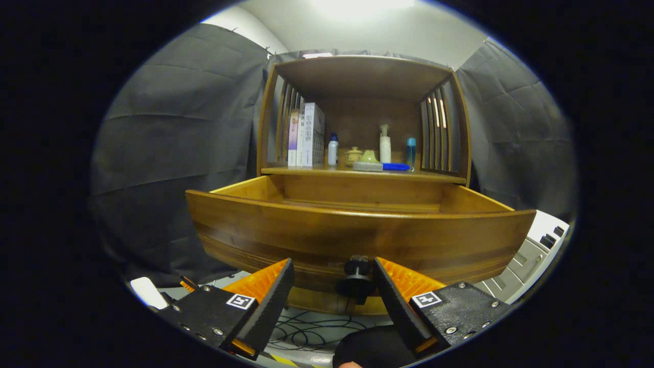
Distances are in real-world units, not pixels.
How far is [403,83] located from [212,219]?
694 mm

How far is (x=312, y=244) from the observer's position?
157 millimetres

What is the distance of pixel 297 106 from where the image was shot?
574mm

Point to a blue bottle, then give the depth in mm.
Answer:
[411,152], 570 mm

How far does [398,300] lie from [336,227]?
9.0 centimetres

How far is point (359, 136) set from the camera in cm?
67.1

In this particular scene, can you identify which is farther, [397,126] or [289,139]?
[397,126]

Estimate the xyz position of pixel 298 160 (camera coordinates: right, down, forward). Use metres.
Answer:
(-0.113, -0.120, 0.559)

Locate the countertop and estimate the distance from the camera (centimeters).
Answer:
(306, 171), 38.3 centimeters

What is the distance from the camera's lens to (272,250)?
6.78 inches

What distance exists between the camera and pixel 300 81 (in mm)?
474

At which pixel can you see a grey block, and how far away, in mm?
[368,165], 379 mm

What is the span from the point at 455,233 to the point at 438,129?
0.517 meters

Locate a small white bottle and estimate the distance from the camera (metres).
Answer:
(333,150), 0.571 metres

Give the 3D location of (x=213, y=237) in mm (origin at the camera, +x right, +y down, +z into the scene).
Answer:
(-175, 80, 195)

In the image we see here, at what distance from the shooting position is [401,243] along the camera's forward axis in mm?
140

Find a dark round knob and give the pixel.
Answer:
(356, 278)

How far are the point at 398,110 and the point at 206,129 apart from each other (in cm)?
99.4

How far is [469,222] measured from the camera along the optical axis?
12.3 cm

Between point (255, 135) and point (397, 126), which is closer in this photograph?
point (397, 126)

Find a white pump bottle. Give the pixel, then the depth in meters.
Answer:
(385,145), 0.586 meters

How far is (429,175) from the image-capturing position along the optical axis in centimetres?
36.7

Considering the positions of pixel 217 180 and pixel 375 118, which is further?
pixel 217 180
